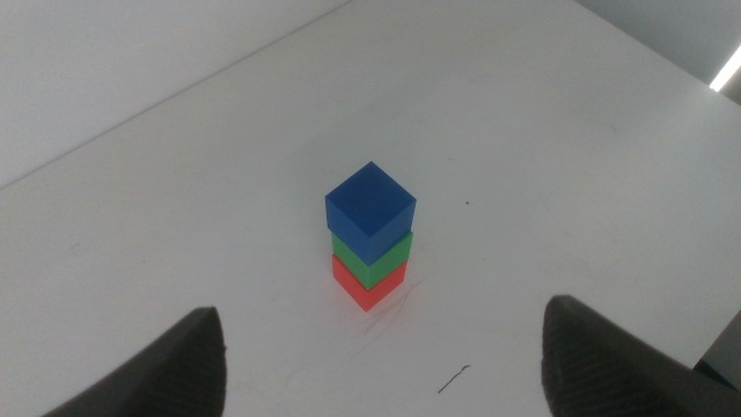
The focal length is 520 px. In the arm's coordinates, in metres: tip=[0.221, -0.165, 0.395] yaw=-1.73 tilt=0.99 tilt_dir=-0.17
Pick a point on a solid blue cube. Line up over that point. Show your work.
Solid blue cube: pixel (368, 203)
Going straight down, the gripper lands: below the picture
Error right in the picture ≈ -0.004 m
Error up in the picture ≈ 0.187 m
Picture right, in the arm's axes = (cos(yaw), sin(yaw)) = (cos(-1.73), sin(-1.73)) = (-0.159, -0.987)
Picture up, in the arm's axes = (-sin(yaw), cos(yaw)) = (0.987, -0.159)
Move = error right × picture right + error up × picture up = -0.004 × (-0.159, -0.987) + 0.187 × (0.987, -0.159) = (0.185, -0.026) m
Goal = tip + move = (0.221, -0.165) + (0.185, -0.026) = (0.406, -0.191) m
Length of the move = √(0.185² + (-0.026)²) = 0.187 m
Lined up already (within 0.02 m)? 0.187 ≥ 0.02, so no
